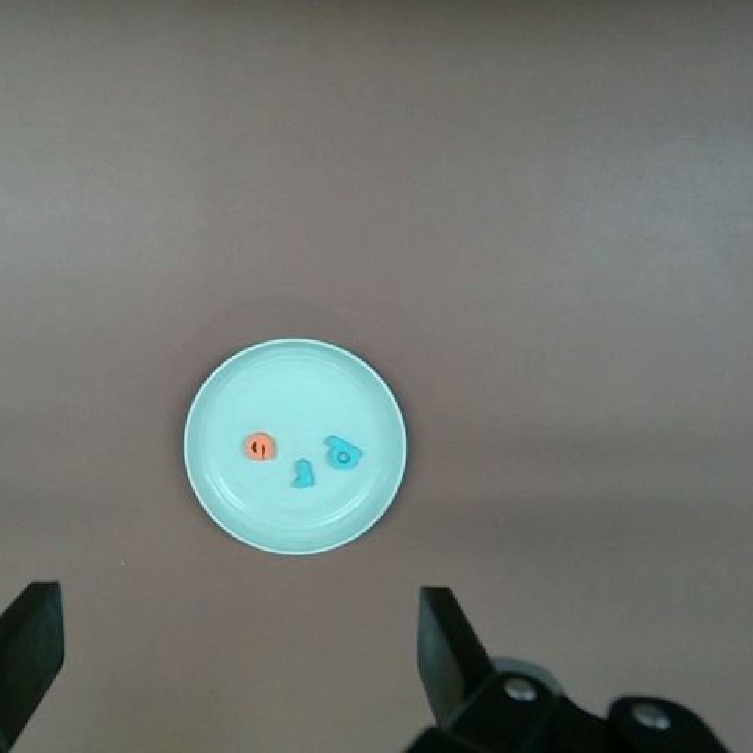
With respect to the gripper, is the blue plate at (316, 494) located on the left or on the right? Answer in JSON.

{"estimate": "right"}

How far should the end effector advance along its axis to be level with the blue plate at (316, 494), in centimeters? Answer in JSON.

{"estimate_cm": 39.4}

